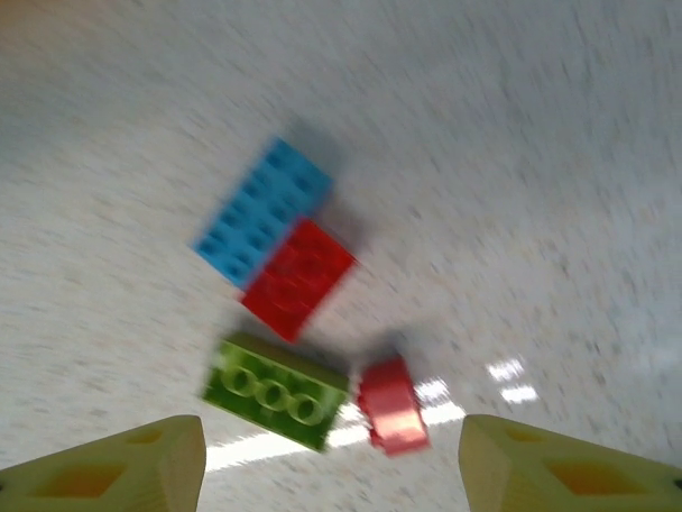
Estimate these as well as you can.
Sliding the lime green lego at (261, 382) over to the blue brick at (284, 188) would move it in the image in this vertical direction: up.
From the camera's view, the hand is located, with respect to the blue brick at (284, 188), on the right.
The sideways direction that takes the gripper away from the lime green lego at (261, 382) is right.
